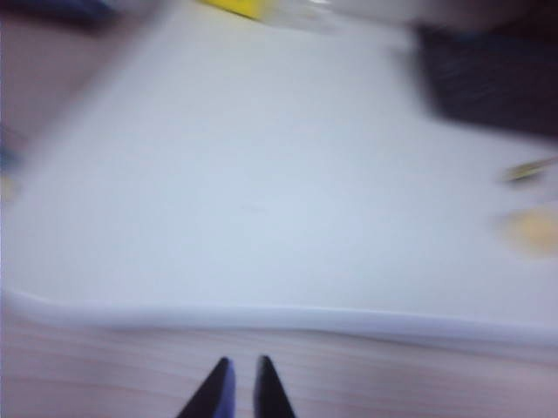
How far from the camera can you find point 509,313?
20.4cm

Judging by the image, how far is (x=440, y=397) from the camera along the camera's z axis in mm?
225

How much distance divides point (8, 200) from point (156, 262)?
3.13 inches

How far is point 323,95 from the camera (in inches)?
13.31

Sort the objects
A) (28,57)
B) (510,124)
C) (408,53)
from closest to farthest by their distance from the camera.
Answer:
1. (510,124)
2. (28,57)
3. (408,53)

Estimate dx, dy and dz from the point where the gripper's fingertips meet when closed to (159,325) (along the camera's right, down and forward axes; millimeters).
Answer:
(-47, 13, 80)

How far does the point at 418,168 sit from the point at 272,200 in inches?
4.68

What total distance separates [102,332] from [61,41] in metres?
0.377

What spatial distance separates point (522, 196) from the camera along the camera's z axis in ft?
0.931

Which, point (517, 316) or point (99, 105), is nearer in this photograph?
point (517, 316)

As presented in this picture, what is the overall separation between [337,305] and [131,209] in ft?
0.371

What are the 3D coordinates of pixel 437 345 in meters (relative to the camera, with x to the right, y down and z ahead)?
(0.094, 0.084, 0.247)

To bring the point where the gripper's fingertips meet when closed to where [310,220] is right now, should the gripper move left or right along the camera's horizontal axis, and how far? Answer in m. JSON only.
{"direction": "right", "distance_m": 0.023}

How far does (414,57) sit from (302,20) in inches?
5.26

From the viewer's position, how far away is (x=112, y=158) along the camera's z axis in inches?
8.97

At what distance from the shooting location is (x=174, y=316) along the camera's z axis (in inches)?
6.60

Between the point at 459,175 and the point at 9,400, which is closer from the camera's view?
the point at 9,400

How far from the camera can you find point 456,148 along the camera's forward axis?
31.5 cm

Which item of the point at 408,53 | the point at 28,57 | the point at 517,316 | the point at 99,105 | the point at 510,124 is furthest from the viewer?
the point at 408,53

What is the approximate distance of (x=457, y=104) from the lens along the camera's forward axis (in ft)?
1.093

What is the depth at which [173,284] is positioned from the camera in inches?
6.85

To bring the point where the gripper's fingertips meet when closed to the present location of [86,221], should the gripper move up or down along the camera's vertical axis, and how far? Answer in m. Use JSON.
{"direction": "up", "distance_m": 0.032}

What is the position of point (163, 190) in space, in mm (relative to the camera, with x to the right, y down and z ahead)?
(-67, -11, 216)

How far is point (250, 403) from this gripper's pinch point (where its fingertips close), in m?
0.119

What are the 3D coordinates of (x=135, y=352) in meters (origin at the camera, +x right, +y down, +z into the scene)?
(-0.076, 0.071, 0.200)

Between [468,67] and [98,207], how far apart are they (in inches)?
13.44

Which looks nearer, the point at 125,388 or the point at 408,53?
the point at 125,388
